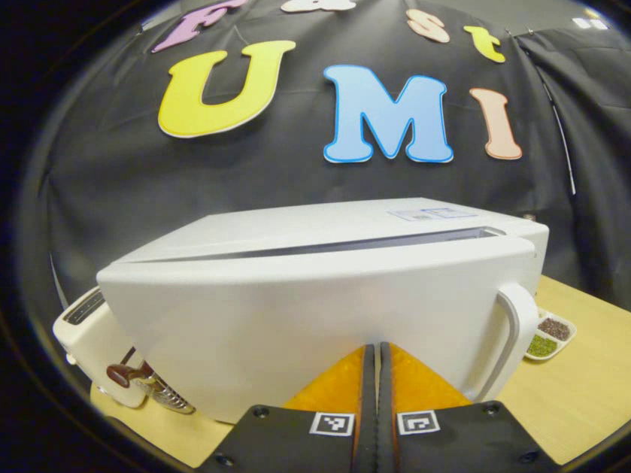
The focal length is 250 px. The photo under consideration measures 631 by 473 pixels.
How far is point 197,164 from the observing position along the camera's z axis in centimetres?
46.3

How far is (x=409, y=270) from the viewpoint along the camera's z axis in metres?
0.119

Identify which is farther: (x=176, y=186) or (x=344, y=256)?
(x=176, y=186)

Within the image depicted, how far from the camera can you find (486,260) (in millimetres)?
117

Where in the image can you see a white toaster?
(90, 332)

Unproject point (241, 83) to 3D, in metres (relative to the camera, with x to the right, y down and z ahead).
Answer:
(-0.207, -0.409, 0.451)

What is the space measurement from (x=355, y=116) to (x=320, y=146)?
122 millimetres

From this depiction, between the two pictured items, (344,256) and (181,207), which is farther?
(181,207)

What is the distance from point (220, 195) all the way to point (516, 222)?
0.515 metres

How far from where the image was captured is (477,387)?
15.1 cm

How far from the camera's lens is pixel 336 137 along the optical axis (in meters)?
0.503

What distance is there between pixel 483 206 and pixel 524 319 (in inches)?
24.46

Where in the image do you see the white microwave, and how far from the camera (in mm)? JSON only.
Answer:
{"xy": [312, 294], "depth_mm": 122}

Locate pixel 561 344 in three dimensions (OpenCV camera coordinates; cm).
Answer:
(40.2, 22.2, 20.4)

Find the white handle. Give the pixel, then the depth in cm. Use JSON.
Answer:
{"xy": [519, 332], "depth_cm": 9.8}

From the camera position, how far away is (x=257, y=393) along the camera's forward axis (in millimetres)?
149

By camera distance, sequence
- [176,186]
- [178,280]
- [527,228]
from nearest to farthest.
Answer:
[178,280]
[527,228]
[176,186]

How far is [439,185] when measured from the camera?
0.557 metres

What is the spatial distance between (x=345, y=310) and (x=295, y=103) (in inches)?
20.82

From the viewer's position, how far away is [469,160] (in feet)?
1.820
